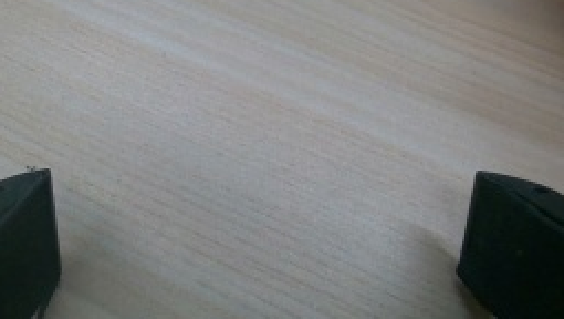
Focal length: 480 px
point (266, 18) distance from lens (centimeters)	13.8
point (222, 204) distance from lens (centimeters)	10.9
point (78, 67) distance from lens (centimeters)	12.2
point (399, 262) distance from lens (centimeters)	10.8
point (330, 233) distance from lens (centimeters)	10.9
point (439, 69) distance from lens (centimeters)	13.6
